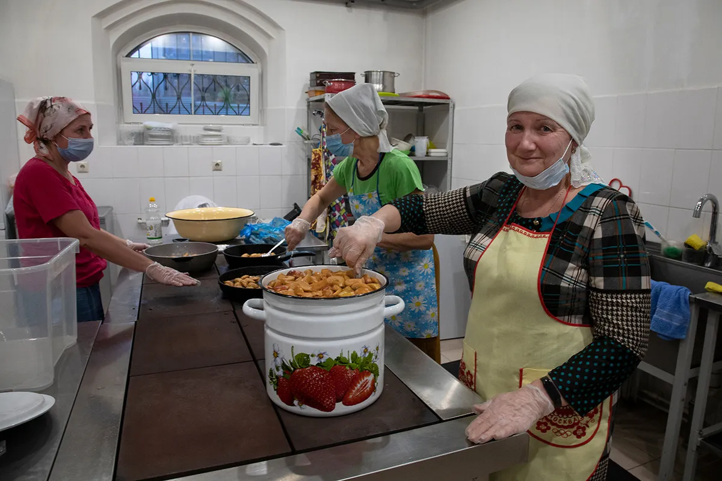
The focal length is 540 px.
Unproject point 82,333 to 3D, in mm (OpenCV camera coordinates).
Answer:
(-816, 274, 1578)

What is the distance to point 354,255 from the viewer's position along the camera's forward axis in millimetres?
1344

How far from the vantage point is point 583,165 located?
4.38 ft

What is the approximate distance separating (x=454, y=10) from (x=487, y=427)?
4004 mm

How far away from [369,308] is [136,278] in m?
1.47

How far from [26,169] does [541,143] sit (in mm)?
1896

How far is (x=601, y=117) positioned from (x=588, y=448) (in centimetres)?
224

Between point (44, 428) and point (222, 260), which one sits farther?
point (222, 260)

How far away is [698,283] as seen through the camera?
2410 millimetres

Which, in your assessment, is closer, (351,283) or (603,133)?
(351,283)

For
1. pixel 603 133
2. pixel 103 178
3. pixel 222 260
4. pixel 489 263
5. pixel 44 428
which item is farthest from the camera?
pixel 103 178

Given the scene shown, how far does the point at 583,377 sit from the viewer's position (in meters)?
1.12

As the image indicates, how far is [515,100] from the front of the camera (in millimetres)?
1289

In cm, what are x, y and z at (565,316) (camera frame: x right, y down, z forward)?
(48, 18, 127)

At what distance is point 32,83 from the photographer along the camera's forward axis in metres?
3.79

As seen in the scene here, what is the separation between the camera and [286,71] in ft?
14.4

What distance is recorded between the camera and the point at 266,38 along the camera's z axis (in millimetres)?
4469

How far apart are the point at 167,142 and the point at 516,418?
150 inches

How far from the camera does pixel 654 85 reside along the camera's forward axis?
8.89 feet

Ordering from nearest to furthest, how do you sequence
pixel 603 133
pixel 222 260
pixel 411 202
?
1. pixel 411 202
2. pixel 222 260
3. pixel 603 133

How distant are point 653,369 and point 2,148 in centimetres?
392

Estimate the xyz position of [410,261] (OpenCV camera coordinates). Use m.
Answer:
(0.20, 0.09, 2.19)

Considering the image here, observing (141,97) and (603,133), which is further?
(141,97)
